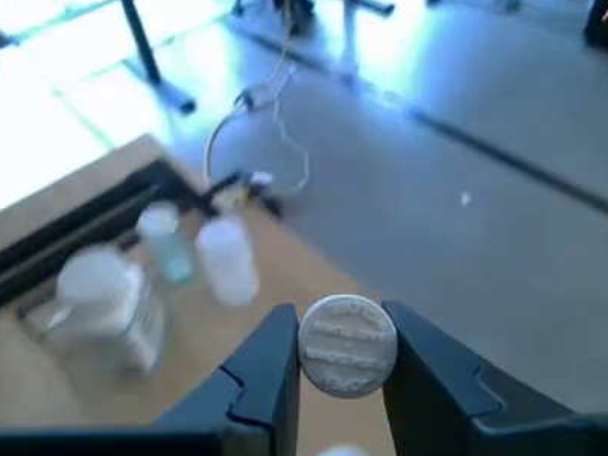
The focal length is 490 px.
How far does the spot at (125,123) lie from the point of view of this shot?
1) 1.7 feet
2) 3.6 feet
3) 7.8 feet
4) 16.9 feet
3) 7.8 feet
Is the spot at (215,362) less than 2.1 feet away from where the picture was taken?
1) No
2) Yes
2) Yes
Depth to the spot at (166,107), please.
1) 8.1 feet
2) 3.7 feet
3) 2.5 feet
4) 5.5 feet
1) 8.1 feet
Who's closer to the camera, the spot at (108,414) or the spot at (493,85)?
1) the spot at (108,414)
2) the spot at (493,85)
1) the spot at (108,414)
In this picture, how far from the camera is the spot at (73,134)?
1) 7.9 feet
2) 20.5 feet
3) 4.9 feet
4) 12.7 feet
1) 7.9 feet
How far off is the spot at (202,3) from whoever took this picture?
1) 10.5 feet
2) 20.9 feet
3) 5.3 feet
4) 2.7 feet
1) 10.5 feet
